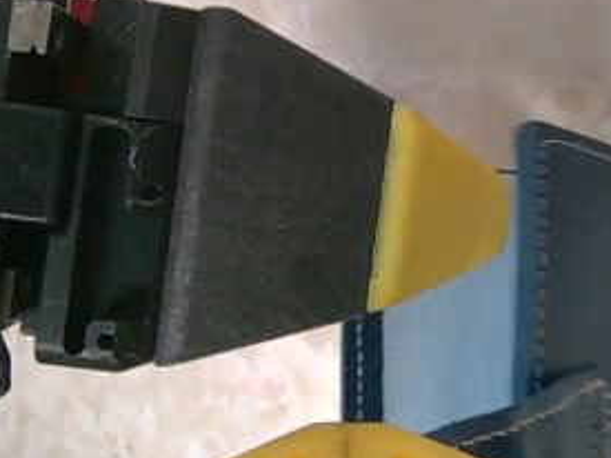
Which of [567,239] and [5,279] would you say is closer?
[5,279]

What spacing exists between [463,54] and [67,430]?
282mm

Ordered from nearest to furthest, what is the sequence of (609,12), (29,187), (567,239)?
1. (29,187)
2. (567,239)
3. (609,12)

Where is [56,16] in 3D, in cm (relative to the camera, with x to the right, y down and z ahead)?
(-4.2, -3.6, 14.8)

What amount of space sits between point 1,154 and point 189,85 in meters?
0.03

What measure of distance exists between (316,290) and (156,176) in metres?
0.03

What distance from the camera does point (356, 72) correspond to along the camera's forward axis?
11.39 inches

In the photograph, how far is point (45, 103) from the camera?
157 mm

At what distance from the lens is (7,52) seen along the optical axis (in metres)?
0.14

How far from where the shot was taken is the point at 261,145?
143 mm

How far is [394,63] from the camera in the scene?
275 mm

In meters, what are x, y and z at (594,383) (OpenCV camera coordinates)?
(0.056, 0.030, 0.170)

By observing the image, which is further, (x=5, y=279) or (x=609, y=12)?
(x=609, y=12)

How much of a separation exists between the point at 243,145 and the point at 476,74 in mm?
126

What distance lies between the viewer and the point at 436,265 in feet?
0.51

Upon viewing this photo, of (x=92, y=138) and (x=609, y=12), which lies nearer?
(x=92, y=138)

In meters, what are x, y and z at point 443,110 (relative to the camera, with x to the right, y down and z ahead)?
(0.041, -0.036, 0.259)

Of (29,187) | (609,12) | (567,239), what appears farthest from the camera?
(609,12)

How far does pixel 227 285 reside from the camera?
145 millimetres

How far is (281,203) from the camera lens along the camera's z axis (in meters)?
0.14

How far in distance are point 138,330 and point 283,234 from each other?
0.03m

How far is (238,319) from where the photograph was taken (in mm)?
146

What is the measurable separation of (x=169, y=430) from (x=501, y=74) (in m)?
0.21
